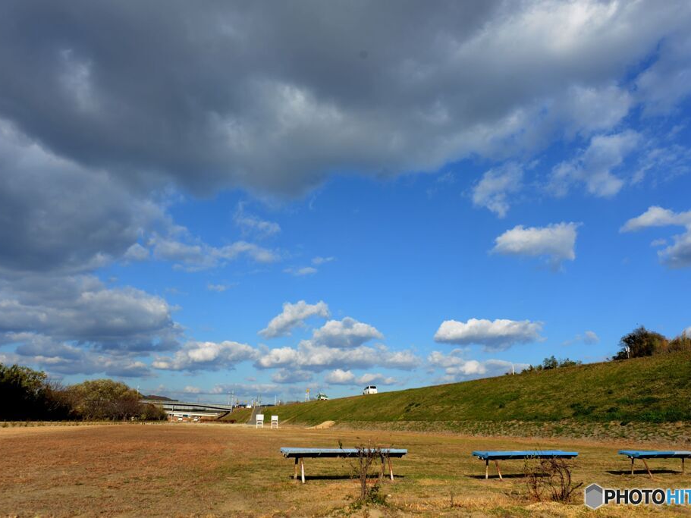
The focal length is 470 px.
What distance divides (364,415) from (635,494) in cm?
6496

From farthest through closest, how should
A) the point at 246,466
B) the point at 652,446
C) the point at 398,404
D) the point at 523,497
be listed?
the point at 398,404
the point at 652,446
the point at 246,466
the point at 523,497

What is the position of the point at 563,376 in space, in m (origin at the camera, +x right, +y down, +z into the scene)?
(22.02, 11.99, 48.82)

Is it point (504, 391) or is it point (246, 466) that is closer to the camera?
point (246, 466)

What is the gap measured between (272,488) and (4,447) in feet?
61.2

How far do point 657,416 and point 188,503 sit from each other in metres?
31.6

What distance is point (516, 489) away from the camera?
11.7 meters

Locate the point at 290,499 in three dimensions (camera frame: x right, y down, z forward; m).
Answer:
(-1.21, 5.29, 10.34)

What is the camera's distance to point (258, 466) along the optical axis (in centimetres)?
1709

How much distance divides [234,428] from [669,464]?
63590 mm

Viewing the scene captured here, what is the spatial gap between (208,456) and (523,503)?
615 inches

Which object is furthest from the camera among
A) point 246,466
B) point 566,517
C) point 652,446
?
point 652,446

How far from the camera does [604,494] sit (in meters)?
10.1

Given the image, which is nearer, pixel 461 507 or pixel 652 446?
pixel 461 507

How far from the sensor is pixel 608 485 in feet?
41.0

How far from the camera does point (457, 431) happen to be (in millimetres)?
46513

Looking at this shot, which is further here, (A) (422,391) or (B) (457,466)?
(A) (422,391)

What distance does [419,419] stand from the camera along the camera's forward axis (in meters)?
57.4

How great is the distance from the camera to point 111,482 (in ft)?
41.2

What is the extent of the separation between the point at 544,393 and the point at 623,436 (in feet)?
49.0

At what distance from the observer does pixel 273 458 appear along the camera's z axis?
20.3 metres

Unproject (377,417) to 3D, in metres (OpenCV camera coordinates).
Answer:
(4.49, 22.75, 67.86)

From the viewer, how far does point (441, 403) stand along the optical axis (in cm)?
5975
